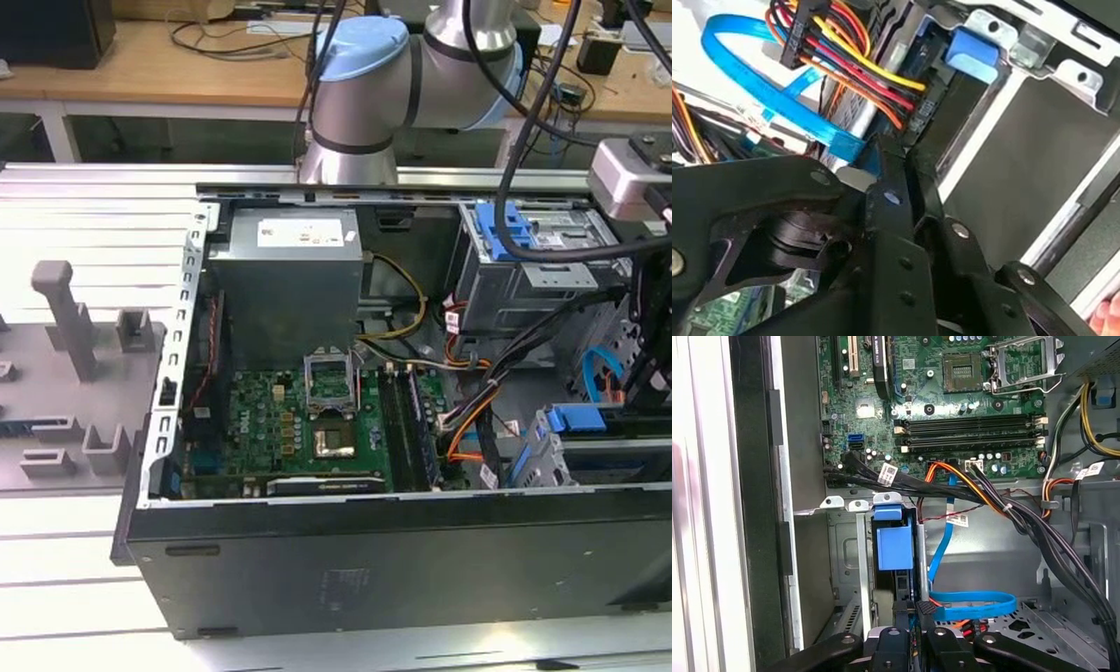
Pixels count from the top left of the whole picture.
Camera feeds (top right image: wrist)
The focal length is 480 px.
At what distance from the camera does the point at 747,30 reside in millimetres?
175

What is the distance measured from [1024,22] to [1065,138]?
8.0cm

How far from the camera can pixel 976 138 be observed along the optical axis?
17.3 cm

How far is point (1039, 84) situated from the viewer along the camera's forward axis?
26.8cm

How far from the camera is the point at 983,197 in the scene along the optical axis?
0.28 meters

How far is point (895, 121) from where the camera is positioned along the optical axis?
0.17m

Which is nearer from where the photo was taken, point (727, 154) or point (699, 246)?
point (699, 246)

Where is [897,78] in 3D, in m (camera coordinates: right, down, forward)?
(0.000, -0.029, 0.158)

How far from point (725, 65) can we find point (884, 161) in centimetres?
6.8

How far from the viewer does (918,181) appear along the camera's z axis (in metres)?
0.14

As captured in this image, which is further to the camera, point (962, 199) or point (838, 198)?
point (962, 199)

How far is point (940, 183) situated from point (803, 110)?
0.194ft

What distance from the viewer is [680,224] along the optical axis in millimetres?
74

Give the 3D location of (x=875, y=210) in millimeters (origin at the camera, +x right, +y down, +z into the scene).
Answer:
(-5, 10, 109)

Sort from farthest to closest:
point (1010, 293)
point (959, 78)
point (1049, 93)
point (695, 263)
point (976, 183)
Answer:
point (976, 183)
point (1049, 93)
point (959, 78)
point (1010, 293)
point (695, 263)

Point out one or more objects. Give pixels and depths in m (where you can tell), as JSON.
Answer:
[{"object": "blue latch", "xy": [974, 54], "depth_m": 0.156}, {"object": "blue flat cable", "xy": [762, 79]}]

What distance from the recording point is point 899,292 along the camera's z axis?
0.08 m

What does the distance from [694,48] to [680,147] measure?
7.7 centimetres
